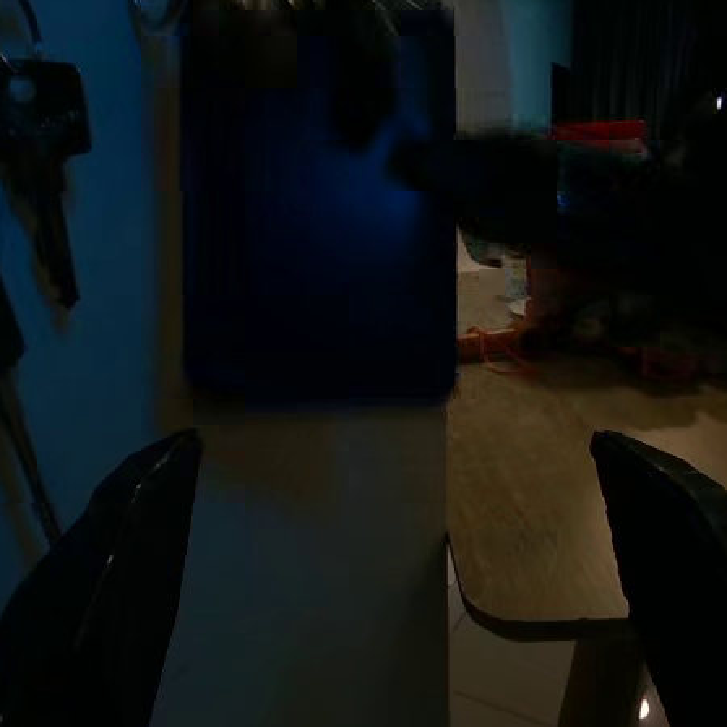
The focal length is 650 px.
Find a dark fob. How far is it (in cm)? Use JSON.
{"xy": [26, 117], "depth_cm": 13.9}
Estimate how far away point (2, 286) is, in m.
0.140
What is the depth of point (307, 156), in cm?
17.4
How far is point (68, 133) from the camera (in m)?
0.144
